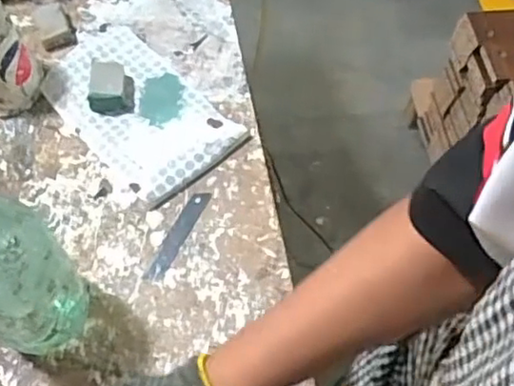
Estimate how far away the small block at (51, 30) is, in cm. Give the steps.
Opposite edges: (45, 4), (61, 49)
Physical size ≈ 5.3 cm
Apparent size = √((61 - 45)² + (49 - 4)²) = 48 px
Focal length ≈ 620 px
Depth = focal length × physical size / apparent size = 620 × 5.3 / 48 = 68.5 cm
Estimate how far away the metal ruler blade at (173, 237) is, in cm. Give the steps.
Opposite edges: (203, 192), (150, 280)
Physical size ≈ 9.4 cm
Apparent size = √((203 - 150)² + (280 - 192)²) = 103 px
Depth = focal length × physical size / apparent size = 620 × 9.4 / 103 = 56.6 cm
